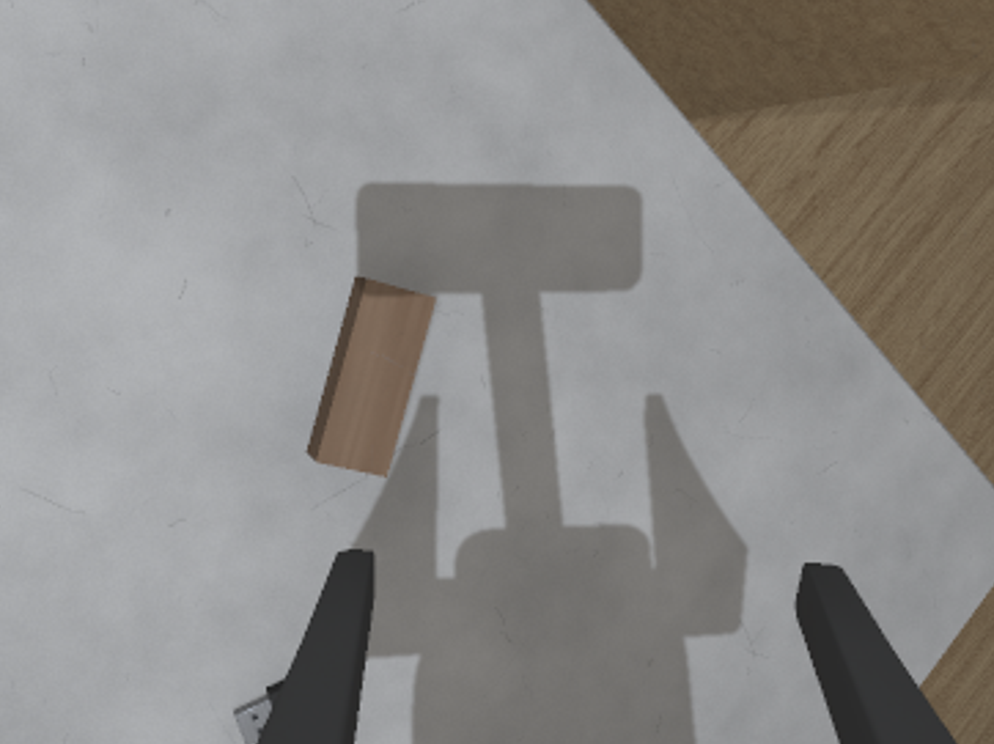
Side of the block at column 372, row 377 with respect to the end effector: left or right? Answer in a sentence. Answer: Aligning the TCP with the block at column 372, row 377 requires a shift to the left.
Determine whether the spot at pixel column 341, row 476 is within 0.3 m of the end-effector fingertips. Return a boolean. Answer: True
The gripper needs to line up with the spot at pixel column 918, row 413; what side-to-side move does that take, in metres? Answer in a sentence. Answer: Relative to the jaws, the side-to-side position of the spot at pixel column 918, row 413 is 0.162 m right.
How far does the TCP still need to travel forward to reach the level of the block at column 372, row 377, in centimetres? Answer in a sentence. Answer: Moving straight along its axis, the tool tip reaches the level of the block at column 372, row 377 after 18.1 cm.
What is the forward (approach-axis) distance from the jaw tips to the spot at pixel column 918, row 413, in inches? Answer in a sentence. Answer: Along the tool axis, the spot at pixel column 918, row 413 sits beyond the tool tip by 10.3 in.
